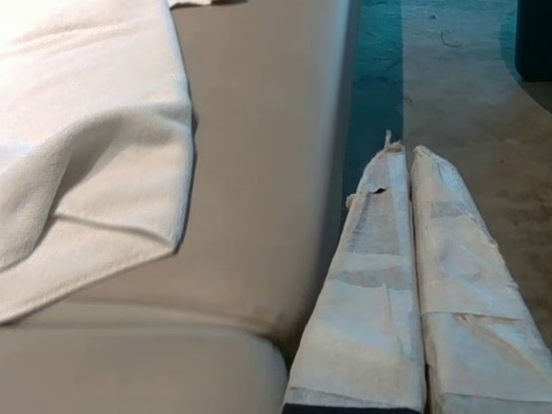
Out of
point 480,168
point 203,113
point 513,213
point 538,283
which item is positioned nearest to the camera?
point 203,113

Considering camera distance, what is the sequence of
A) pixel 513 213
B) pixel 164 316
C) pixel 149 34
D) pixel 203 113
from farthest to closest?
pixel 513 213
pixel 149 34
pixel 203 113
pixel 164 316

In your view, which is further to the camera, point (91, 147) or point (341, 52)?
point (341, 52)

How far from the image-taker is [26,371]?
37.1cm

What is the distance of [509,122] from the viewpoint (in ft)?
3.960

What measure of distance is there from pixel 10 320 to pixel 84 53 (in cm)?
30.9

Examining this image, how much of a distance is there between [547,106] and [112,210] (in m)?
1.119

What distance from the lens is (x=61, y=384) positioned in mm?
361

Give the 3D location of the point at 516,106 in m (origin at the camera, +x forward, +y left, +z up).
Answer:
(1.255, -0.560, 0.235)

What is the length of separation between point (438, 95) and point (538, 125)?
0.794ft

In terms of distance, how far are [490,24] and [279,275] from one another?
55.83 inches

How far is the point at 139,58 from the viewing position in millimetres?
592

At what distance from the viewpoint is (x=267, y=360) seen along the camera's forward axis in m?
0.360

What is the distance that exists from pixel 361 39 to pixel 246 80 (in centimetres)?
103.3

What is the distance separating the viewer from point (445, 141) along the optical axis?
1176mm

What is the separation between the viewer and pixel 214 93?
56.1cm

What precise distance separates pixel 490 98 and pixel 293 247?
40.58 inches

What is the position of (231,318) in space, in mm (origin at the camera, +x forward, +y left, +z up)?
(382, 28, -73)

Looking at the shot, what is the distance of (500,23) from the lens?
1552mm

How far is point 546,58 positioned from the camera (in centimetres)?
126.9

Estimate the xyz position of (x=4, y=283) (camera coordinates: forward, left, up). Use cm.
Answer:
(42.0, 18.5, -5.3)

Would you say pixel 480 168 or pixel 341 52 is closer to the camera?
pixel 341 52

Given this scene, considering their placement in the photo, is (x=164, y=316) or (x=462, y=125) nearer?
(x=164, y=316)
